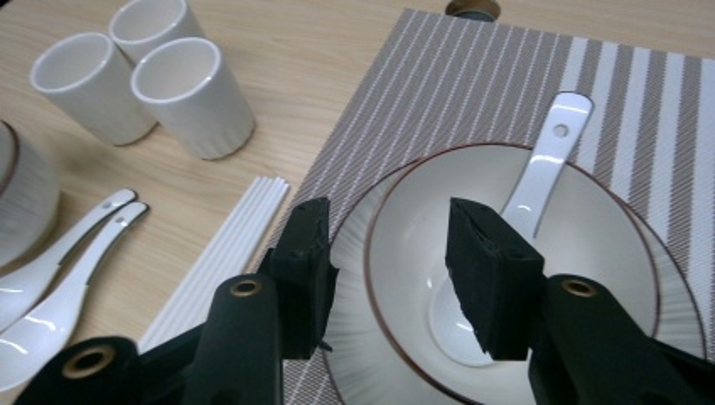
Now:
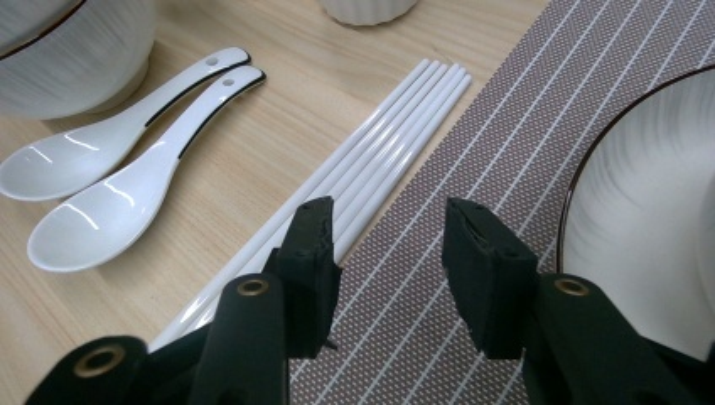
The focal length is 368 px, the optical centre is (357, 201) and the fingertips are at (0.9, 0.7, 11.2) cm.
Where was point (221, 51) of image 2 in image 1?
[114, 194]
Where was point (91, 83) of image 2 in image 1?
[9, 246]
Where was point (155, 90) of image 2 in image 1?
[67, 232]
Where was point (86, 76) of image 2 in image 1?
[5, 242]
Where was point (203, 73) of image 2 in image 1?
[101, 215]
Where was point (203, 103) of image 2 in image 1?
[103, 238]
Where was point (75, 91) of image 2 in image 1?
out of view
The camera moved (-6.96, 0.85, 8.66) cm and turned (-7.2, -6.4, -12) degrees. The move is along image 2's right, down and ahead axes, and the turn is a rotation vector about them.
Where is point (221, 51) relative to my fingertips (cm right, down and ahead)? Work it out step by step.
In image 1: (114, 194)
Lens distortion: small
With the camera's turn undone = (114, 194) rotated by (7.2, 6.4, 12) degrees = (176, 105)
Shift in y = 105 - 51 = 54 px
Pixels from centre = 105 - 201 = -96 px
Depth = (focal length * move down - pixels from centre * move ahead) / shift = (368 * 0.85 - (-96) * 8.66) / 54 = (312.8 - (-831.36)) / 54 = 1144.16 / 54 = 21.2 cm
Right of the camera = (x - centre x) * depth / focal length = (221 - 357) * 21.2 / 368 = -7.8 cm
Down from the camera = (y - centre y) * depth / focal length = (51 - 201) * 21.2 / 368 = -8.6 cm
Offset = (right, down, depth) - fingertips = (-7.8, -8.6, 21.2) - (0.9, 0.7, 11.2) = (-8.7, -9.3, 10.0) cm
If I closed now, would that point be between the fingertips? no
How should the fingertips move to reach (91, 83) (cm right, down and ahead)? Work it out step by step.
In image 1: (9, 246)
Lens distortion: small
With the camera's turn undone = (9, 246) rotated by (7.2, 6.4, 12) degrees = (81, 135)
Shift in y = 135 - 83 = 52 px
Pixels from centre = 135 - 201 = -66 px
Depth = (focal length * move down - pixels from centre * move ahead) / shift = (368 * 0.85 - (-66) * 8.66) / 52 = (312.8 - (-571.56)) / 52 = 884.36 / 52 = 17.0 cm
Right of the camera = (x - centre x) * depth / focal length = (91 - 357) * 17.0 / 368 = -12.3 cm
Down from the camera = (y - centre y) * depth / focal length = (83 - 201) * 17.0 / 368 = -5.5 cm
Offset = (right, down, depth) - fingertips = (-12.3, -5.5, 17.0) - (0.9, 0.7, 11.2) = (-13.2, -6.2, 5.8) cm
If I closed now, would that point be between the fingertips? no
